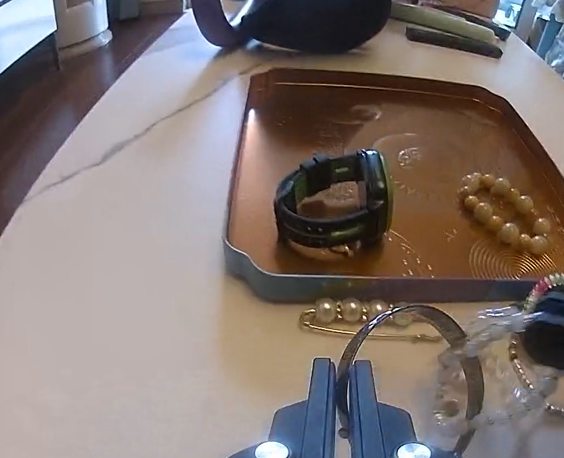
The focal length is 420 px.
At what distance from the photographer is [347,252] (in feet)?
0.76

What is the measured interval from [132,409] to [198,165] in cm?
17.5

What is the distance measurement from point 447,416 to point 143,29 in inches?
80.37

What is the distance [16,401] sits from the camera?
0.16 m

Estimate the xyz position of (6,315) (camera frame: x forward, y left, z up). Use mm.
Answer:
(195, 158, -44)

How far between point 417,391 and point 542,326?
8.0cm

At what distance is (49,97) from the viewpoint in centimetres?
126.7

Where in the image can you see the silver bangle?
[462, 345]

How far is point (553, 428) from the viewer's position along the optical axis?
155 millimetres

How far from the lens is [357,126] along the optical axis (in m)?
0.33

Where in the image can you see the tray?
(406, 286)

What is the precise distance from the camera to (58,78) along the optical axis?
4.503ft

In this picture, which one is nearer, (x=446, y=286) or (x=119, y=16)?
(x=446, y=286)

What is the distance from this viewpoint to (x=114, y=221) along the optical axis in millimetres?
248

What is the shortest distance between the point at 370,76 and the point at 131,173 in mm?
239

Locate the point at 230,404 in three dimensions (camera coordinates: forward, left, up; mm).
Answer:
(170, 24, -75)

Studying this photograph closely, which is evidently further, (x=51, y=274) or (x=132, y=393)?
(x=51, y=274)

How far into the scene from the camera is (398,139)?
0.33 m

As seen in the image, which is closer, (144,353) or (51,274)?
(144,353)
